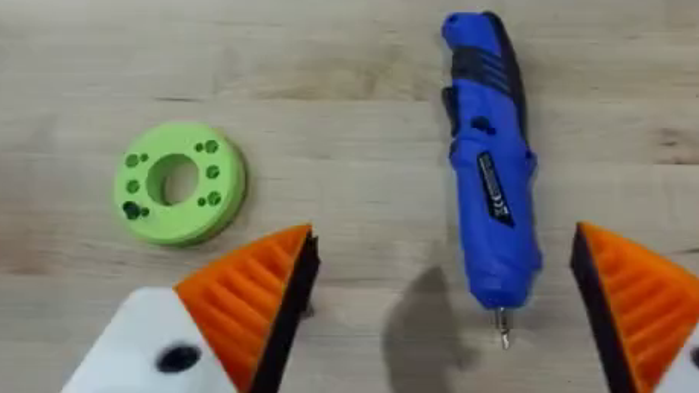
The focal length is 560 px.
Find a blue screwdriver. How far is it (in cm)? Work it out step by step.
Position in the image: (491, 154)
Opposite edges: (473, 12), (513, 309)
Span in pixels = √((513 - 473)² + (309 - 12)²) = 300 px
Physical span ≈ 20.3 cm
Distance from the camera = focal length × physical span / span in pixels = 560 × 20.3 / 300 = 37.9 cm
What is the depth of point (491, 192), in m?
0.346
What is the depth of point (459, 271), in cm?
37.9
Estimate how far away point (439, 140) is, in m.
0.404
